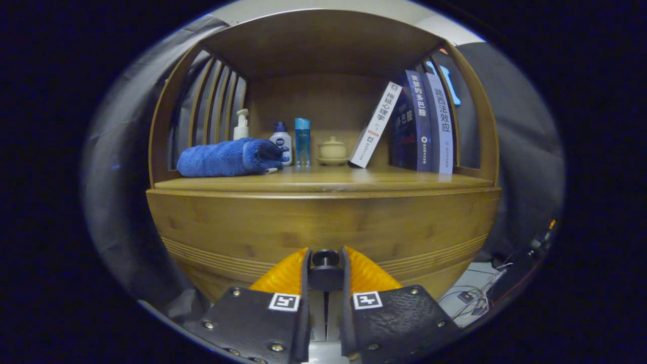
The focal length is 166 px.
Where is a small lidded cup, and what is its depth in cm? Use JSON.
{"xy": [332, 150], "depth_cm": 39.4}
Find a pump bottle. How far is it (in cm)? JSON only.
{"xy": [242, 126], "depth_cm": 37.1}
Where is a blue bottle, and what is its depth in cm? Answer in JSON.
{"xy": [302, 141], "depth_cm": 41.3}
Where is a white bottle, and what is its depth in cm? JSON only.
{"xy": [281, 141], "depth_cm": 41.9}
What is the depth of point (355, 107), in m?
0.472
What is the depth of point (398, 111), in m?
0.354
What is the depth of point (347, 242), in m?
0.159
